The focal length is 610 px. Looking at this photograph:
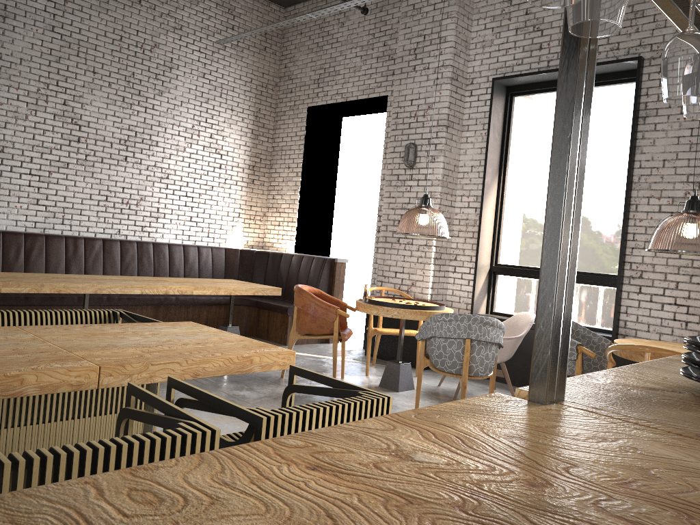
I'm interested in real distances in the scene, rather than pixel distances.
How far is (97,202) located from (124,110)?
49.0 inches

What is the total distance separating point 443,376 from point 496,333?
1.78 meters

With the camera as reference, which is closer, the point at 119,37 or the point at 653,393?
the point at 653,393

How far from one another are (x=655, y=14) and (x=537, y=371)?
573cm

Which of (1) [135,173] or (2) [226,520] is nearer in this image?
(2) [226,520]

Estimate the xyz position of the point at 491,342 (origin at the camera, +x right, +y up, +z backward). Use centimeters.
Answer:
(102, -67, -438)

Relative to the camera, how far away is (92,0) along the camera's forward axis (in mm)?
7490

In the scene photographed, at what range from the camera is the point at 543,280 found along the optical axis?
117 cm

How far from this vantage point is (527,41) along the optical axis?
6607 millimetres

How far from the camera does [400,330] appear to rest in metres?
5.82

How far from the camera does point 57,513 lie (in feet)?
1.80

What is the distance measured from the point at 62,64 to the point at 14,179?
1506mm

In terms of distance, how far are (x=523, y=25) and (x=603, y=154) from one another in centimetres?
170

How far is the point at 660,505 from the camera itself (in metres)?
0.70

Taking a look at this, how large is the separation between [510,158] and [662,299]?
2343 millimetres

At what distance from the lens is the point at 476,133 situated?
699 cm

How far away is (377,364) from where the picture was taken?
697cm

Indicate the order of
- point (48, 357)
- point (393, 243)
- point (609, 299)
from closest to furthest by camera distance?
point (48, 357) < point (609, 299) < point (393, 243)

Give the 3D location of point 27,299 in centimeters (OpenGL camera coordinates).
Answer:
(-333, -51, -624)

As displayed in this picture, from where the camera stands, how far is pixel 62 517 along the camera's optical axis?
542 mm

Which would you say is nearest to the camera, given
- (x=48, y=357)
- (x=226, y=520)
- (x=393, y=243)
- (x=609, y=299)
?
(x=226, y=520)

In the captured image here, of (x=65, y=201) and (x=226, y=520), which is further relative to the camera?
(x=65, y=201)

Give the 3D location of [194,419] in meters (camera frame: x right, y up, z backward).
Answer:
(-0.49, -0.53, -1.91)
